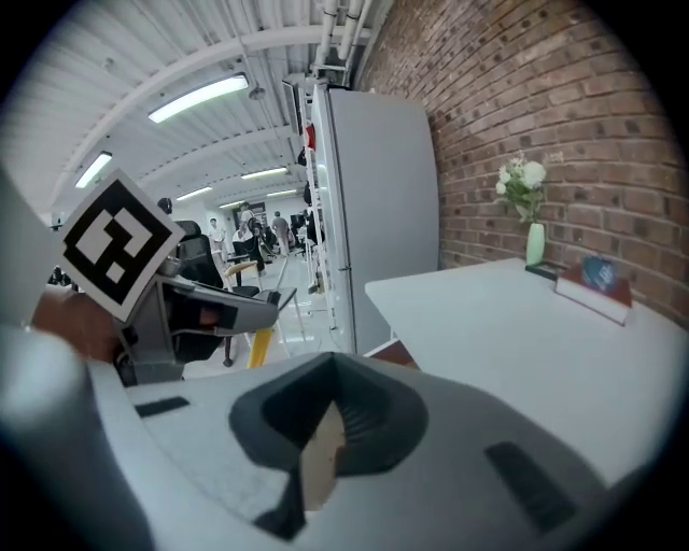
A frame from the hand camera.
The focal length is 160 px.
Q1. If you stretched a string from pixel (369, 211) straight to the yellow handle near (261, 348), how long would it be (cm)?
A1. 64.4 cm

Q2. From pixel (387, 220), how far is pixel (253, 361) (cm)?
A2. 69.3 cm

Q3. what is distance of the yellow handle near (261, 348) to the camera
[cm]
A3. 16.8 cm

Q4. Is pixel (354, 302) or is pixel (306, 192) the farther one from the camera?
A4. Pixel (306, 192)

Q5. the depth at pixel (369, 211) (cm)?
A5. 66.0 cm

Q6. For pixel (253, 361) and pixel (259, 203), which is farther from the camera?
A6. Pixel (259, 203)

